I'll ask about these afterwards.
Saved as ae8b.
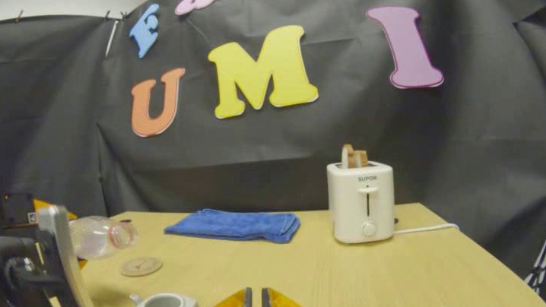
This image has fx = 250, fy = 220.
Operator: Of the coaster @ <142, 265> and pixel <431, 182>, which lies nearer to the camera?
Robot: the coaster @ <142, 265>
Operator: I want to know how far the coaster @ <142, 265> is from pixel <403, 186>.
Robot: 27.1 in
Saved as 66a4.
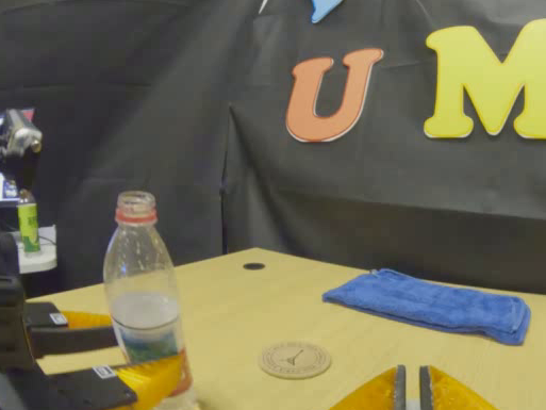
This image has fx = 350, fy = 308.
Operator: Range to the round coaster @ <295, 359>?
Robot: 15.5 in
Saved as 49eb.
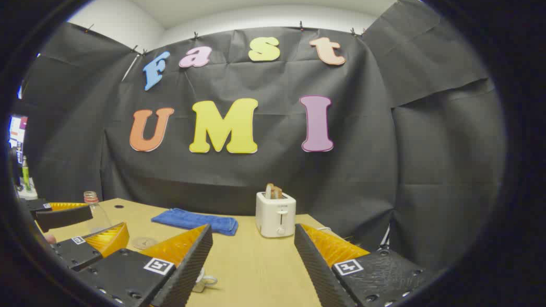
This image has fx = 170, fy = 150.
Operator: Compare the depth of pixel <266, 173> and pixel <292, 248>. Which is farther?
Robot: pixel <266, 173>
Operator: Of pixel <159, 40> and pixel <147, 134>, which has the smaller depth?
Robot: pixel <147, 134>
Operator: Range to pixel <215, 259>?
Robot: 13.5 in
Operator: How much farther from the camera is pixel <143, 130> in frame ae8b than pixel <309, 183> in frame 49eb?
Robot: 7.1 in
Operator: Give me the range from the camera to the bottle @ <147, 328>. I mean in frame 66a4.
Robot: 8.3 in
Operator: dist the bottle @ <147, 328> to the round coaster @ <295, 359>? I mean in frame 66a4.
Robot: 9.8 in
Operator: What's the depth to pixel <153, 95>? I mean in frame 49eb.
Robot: 33.1 in
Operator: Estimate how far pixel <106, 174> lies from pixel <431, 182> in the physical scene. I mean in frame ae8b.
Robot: 54.4 in
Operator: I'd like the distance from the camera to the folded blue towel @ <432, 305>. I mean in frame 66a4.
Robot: 19.2 in
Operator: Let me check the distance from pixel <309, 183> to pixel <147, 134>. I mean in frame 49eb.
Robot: 38.1 in
